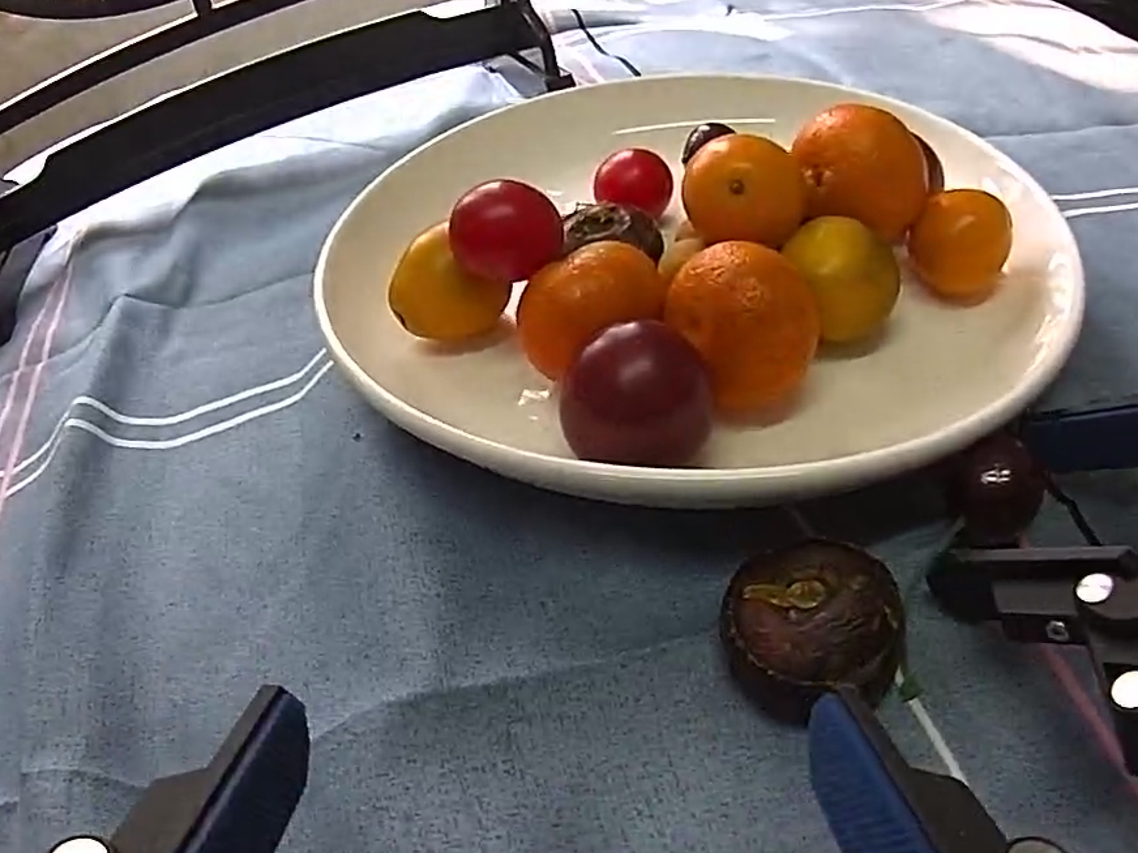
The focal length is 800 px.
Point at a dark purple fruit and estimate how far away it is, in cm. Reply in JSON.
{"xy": [636, 393], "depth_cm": 18.1}
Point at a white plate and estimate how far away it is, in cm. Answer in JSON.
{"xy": [882, 410], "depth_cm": 21.0}
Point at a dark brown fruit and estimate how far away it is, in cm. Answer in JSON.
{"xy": [811, 616], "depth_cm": 15.5}
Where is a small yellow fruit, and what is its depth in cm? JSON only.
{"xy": [854, 274], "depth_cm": 21.0}
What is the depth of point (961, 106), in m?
0.361
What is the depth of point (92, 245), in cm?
38.0
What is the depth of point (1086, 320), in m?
0.233
